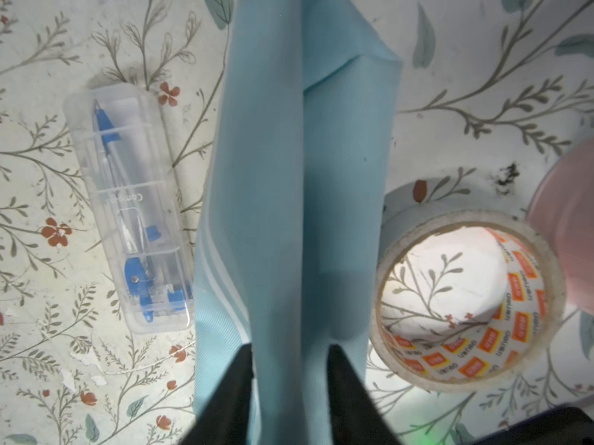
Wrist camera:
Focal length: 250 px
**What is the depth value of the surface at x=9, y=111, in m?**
0.142 metres

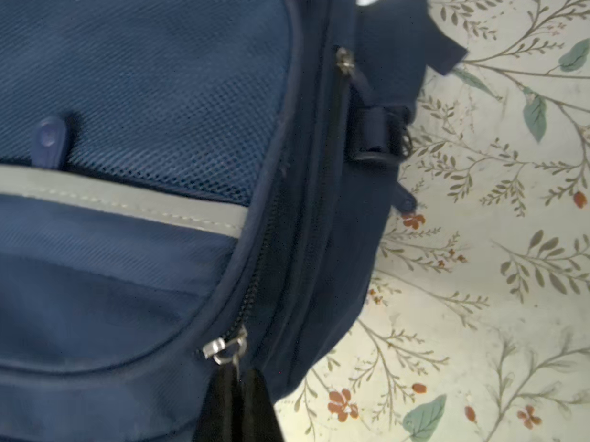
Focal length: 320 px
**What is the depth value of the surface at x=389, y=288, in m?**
0.237 metres

